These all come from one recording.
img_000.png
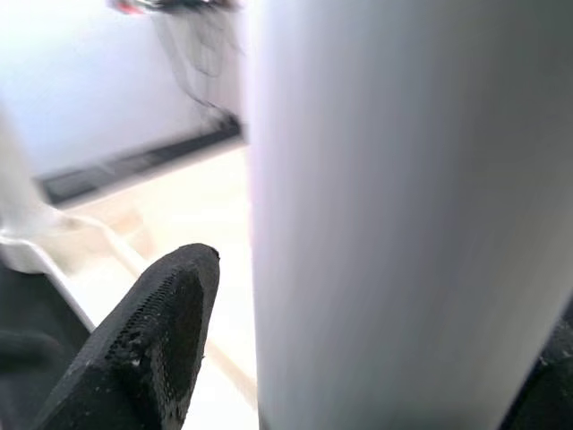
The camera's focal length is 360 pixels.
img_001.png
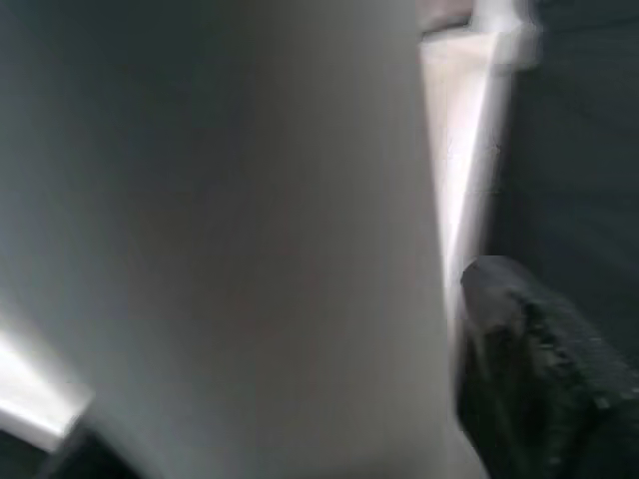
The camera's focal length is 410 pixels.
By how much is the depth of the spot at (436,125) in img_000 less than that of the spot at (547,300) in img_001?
0.02 metres.
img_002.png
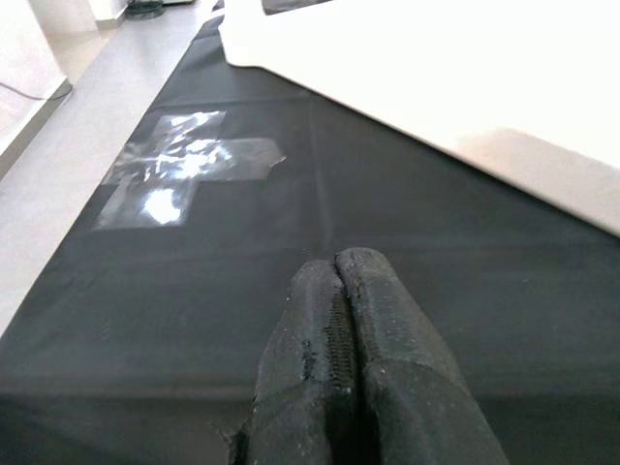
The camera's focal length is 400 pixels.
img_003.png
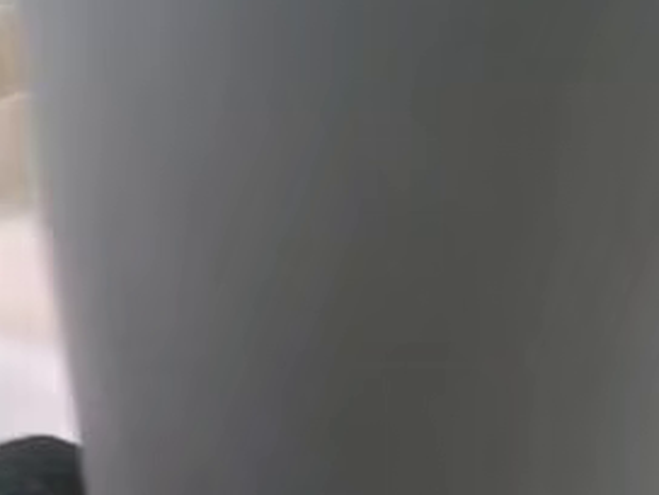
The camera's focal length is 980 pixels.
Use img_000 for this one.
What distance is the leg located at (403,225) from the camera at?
Roughly 0.05 metres.
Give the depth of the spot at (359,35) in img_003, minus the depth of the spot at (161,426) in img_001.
-0.02 metres.
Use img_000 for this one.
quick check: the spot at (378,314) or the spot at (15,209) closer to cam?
The spot at (378,314).
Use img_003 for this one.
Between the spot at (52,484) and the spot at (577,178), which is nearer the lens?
The spot at (577,178).
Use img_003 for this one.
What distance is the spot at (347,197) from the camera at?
Roughly 0.05 metres.
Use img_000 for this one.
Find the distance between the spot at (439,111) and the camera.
Roughly 0.04 metres.
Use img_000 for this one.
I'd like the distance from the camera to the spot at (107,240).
Roughly 0.33 metres.
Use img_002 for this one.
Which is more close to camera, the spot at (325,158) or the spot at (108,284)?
The spot at (108,284).
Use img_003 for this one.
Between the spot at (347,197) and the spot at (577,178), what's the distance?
Roughly 0.01 metres.
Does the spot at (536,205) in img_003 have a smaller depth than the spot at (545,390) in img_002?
Yes.
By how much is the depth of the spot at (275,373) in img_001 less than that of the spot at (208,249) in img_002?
0.14 metres.
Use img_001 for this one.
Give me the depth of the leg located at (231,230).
Roughly 0.05 metres.
